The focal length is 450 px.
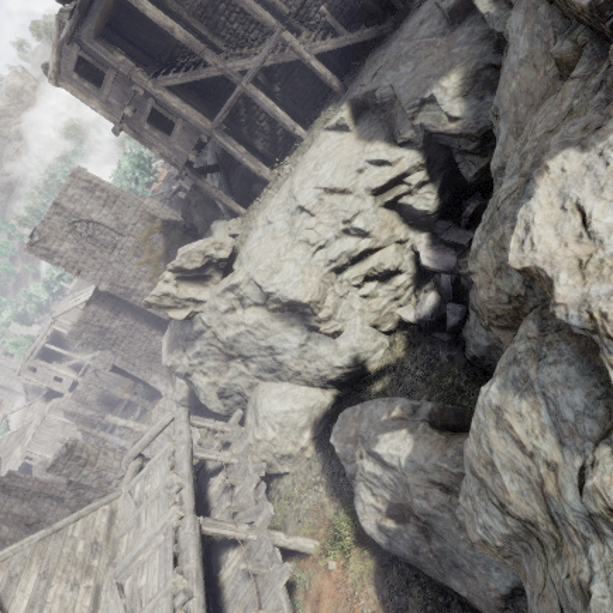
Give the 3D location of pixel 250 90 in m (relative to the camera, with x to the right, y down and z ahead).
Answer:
(-2.05, -8.20, 17.22)

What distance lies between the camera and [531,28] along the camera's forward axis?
311 inches

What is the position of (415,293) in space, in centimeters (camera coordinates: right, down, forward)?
(382, -46, 1532)

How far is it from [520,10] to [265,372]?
14449mm

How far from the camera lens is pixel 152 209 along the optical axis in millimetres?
32247

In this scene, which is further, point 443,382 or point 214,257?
point 214,257

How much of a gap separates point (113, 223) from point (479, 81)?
25.1 meters

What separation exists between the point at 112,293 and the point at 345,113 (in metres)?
23.5

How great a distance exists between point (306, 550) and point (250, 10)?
18.0m

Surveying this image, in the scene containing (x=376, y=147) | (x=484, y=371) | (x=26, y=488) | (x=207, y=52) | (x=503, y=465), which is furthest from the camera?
(x=26, y=488)

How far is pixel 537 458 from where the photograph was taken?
3670mm

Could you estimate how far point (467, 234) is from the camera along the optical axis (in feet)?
42.5

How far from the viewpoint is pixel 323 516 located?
49.8ft

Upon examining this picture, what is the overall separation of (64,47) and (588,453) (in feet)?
67.4

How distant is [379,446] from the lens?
10112 millimetres

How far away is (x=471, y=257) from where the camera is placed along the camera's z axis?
6.57m

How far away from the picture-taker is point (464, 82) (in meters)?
12.0

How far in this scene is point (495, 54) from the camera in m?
11.3

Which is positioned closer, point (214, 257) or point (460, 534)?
point (460, 534)

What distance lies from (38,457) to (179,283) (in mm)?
52518

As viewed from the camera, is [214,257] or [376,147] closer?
[376,147]

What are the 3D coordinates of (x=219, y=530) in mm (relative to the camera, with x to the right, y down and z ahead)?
(-2407, 6383, 13502)

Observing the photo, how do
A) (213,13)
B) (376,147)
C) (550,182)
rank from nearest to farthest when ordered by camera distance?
1. (550,182)
2. (376,147)
3. (213,13)
